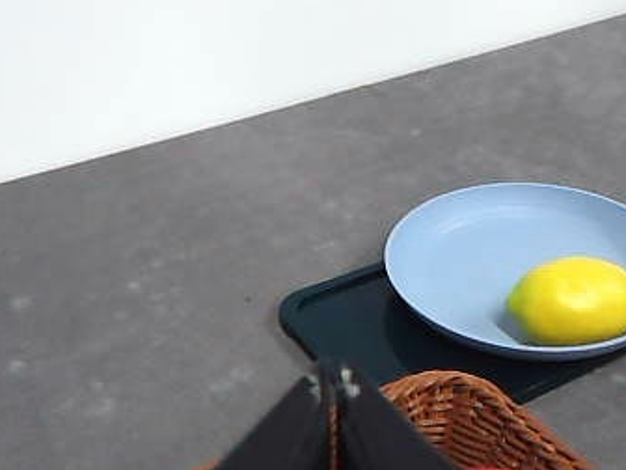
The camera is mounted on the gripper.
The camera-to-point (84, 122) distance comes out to 79.1 cm.
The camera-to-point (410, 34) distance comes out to 91.0 cm.
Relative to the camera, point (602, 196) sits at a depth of 69.4 cm.
